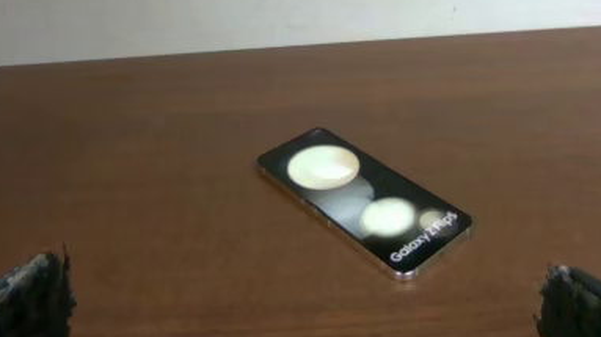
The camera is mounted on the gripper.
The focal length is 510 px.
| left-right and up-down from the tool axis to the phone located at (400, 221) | Right: 5.7 centimetres, down: 14.6 centimetres. |
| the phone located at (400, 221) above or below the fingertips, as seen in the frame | Above. |
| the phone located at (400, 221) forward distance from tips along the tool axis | 20.5 centimetres. |
